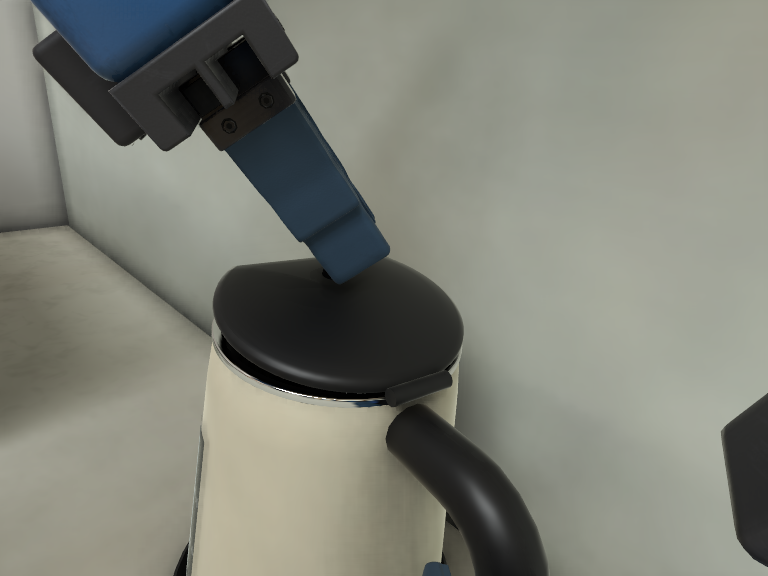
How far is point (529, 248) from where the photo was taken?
0.271m

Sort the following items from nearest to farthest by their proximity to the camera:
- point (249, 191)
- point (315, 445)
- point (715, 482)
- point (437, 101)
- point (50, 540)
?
point (315, 445)
point (715, 482)
point (437, 101)
point (50, 540)
point (249, 191)

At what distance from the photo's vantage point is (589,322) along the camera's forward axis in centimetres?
25.8

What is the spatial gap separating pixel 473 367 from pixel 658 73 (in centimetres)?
20.4

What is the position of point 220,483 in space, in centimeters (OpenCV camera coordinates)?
(-7.2, 8.6, 19.4)

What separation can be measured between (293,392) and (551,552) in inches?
10.18

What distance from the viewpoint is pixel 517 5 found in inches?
9.56

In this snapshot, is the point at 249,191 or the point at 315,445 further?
the point at 249,191

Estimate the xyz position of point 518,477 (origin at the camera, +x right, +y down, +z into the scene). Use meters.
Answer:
(0.096, 0.135, 0.316)

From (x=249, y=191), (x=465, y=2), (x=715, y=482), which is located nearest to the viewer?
(x=715, y=482)

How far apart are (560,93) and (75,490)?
1.461 feet

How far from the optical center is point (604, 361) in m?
0.257

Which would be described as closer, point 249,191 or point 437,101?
point 437,101

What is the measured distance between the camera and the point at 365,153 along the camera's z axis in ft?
1.109

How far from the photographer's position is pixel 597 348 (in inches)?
10.16

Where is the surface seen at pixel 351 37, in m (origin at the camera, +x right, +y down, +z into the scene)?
(-0.024, -0.182, 0.321)

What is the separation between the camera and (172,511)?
1.131 feet

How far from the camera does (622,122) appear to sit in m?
0.223

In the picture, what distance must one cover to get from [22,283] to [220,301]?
0.638 metres

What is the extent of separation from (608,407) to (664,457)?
1.46 inches

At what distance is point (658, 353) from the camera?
238 mm

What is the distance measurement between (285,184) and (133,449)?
34.9cm

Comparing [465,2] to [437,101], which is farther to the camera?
[437,101]
